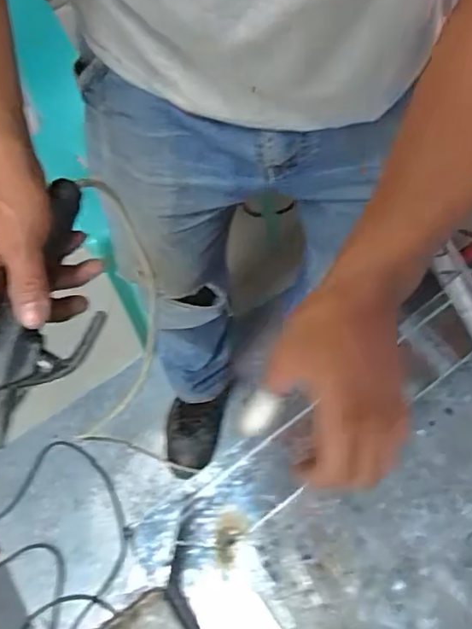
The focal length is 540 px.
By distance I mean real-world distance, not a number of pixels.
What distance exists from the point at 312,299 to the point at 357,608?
248 millimetres

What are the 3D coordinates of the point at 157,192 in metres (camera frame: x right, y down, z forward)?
(-0.084, -0.132, 0.589)

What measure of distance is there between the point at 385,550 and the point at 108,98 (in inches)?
18.57

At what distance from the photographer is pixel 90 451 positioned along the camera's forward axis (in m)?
1.146

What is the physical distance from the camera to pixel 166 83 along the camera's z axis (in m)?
0.491

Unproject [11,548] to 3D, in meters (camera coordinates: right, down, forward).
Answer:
(-0.448, 0.470, 1.101)

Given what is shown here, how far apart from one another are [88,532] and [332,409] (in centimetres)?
92.9

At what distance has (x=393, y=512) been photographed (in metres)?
0.439

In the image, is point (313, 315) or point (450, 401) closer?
point (313, 315)

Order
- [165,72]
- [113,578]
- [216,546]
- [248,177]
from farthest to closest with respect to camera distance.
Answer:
[113,578], [248,177], [165,72], [216,546]

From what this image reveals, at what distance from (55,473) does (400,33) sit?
3.481 feet

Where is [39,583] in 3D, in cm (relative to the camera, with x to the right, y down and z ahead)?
(-38.0, 52.4, 106.4)

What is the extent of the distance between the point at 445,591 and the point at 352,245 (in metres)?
0.283

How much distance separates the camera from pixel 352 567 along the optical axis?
1.377ft

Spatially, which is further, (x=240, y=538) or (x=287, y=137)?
(x=287, y=137)

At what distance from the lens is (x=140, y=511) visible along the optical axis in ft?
3.530

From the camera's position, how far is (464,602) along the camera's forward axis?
404mm

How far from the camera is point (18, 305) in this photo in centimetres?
37.3

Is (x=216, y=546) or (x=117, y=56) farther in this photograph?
(x=117, y=56)

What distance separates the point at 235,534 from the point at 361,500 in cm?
10.9

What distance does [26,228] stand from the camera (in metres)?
0.367

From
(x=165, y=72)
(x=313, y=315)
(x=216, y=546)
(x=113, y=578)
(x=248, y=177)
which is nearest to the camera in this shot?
(x=313, y=315)

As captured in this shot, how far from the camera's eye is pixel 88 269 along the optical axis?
0.419 m
